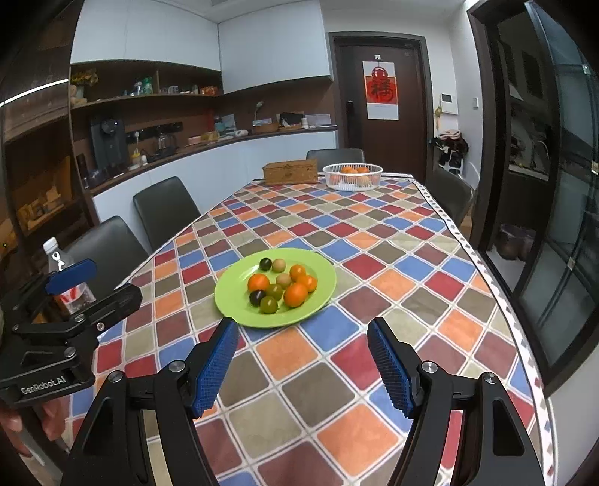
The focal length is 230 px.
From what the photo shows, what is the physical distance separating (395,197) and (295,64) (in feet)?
5.34

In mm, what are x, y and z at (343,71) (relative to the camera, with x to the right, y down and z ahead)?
(415, -1909, 1768)

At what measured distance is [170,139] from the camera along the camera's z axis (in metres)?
1.42

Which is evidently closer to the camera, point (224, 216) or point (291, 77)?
point (224, 216)

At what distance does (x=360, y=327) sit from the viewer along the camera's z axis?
320mm

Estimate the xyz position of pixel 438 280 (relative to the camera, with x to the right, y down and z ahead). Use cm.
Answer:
(25.8, 4.4, 38.5)

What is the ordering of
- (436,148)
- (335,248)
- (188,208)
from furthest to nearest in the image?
(436,148)
(188,208)
(335,248)

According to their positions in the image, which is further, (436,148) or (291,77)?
(436,148)

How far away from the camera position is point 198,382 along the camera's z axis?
0.07 meters

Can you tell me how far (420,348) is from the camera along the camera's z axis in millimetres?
272

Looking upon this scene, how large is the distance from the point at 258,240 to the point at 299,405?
0.43 m

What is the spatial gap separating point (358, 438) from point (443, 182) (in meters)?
0.85

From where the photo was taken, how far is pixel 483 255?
5.281 feet

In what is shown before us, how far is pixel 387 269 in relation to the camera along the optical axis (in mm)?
433

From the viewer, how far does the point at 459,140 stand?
1.53 metres

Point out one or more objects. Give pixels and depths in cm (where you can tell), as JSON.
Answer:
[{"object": "woven box", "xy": [290, 171], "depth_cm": 101.6}, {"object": "water bottle", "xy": [76, 295]}, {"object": "white basket", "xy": [353, 177], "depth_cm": 82.2}, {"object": "green plate", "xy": [232, 299], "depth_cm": 38.5}]

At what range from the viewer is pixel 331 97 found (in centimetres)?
180.4

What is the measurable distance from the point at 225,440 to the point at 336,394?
0.14 meters
